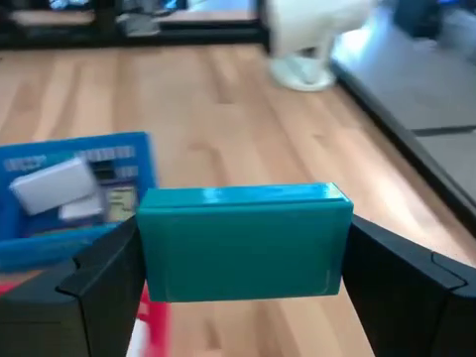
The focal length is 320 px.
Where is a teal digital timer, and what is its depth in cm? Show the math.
Pixel: (244, 243)
Edge pixels: (243, 187), (247, 299)
Apparent size = √((247 − 243)² + (299 − 187)²) = 112 px
True size ≈ 3.7 cm
Depth = focal length × true size ÷ apparent size = 320 × 3.7 ÷ 112 = 10.6 cm
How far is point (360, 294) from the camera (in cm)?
8.9
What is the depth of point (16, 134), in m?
0.393
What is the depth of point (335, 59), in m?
0.550
